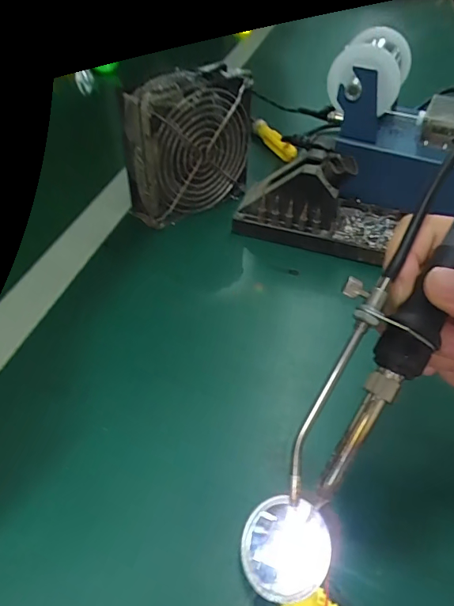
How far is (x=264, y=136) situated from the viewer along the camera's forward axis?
0.56m

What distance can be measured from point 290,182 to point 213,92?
10.4 cm

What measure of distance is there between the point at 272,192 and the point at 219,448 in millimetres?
273

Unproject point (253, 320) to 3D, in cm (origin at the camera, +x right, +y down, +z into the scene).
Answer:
(2.7, 1.7, 45.4)

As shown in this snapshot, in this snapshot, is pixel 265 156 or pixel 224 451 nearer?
pixel 224 451

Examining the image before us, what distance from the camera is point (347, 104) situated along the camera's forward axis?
1.358 feet

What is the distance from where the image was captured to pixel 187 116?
0.38 metres

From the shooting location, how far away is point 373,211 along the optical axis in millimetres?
445

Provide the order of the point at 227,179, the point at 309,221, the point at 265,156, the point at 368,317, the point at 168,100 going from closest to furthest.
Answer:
the point at 368,317, the point at 168,100, the point at 309,221, the point at 227,179, the point at 265,156

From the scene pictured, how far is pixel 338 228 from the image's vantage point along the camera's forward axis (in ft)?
1.42

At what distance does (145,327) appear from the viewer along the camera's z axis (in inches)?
18.30

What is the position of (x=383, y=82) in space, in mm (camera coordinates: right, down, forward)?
(147, -208, 421)

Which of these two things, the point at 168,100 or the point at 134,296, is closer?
the point at 168,100

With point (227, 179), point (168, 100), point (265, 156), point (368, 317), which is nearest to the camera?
point (368, 317)

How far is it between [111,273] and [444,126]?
0.34 meters

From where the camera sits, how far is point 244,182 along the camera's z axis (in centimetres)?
47.5

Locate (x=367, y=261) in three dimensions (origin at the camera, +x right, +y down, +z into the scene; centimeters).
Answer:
(12.7, -3.7, 40.2)

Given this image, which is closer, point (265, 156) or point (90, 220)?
point (90, 220)

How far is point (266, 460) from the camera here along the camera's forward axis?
49.0 cm

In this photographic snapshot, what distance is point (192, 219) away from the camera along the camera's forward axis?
44.8 centimetres

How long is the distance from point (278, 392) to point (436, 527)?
24.6 cm

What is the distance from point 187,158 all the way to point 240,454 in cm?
31.1

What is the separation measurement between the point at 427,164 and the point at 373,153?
0.167ft
